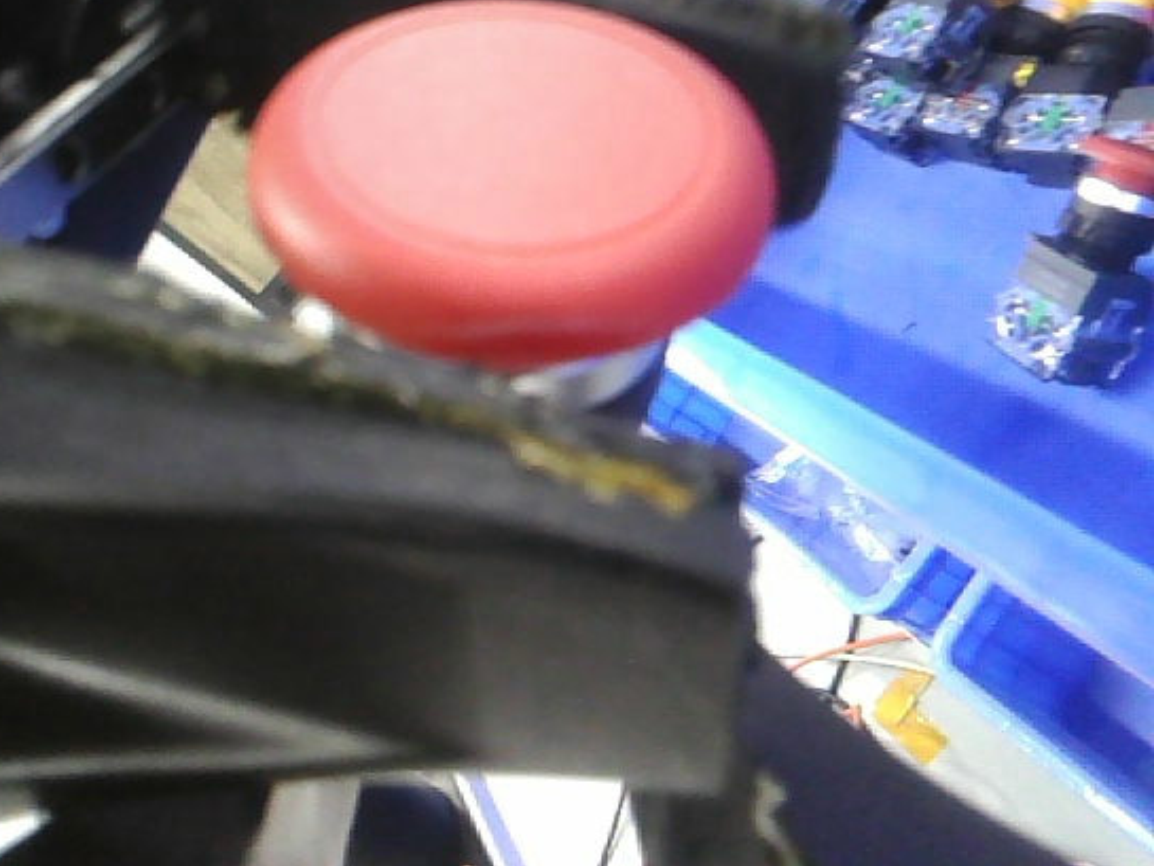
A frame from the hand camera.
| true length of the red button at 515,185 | 3.8 cm |
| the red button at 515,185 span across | 2.7 cm |
